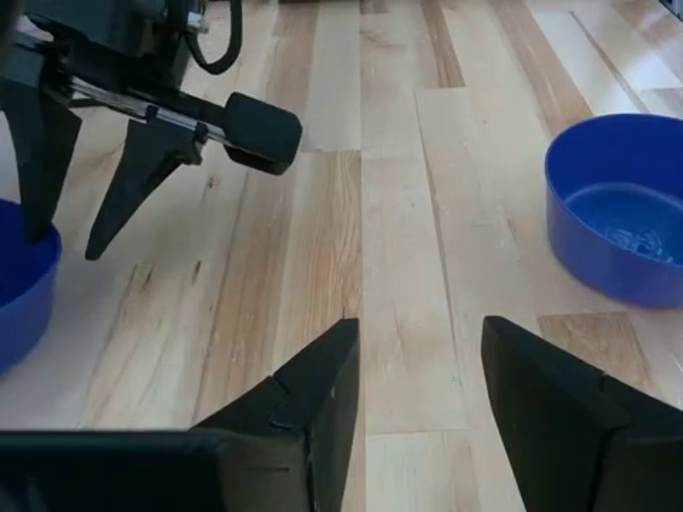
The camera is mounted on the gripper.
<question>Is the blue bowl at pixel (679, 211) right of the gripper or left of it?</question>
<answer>Right</answer>
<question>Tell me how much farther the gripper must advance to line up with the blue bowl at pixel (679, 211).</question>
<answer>About 7.1 inches</answer>
